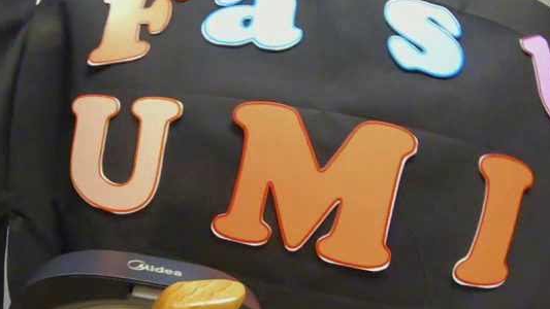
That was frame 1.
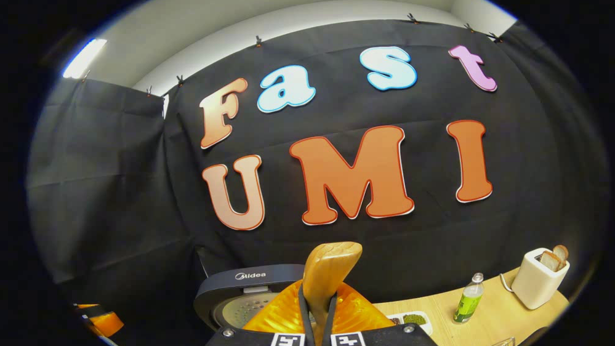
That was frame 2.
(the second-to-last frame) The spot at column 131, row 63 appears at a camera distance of 76.4 cm.
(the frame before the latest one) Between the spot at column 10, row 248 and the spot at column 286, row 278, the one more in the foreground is the spot at column 286, row 278.
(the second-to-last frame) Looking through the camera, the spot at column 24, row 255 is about 77.8 cm away.
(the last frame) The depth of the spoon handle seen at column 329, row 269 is 9.7 cm.
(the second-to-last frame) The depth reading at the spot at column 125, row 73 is 76.1 cm.
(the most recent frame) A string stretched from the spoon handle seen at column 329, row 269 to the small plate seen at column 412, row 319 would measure 58.7 cm.
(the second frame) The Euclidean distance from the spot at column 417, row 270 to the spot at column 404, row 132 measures 52.1 cm.
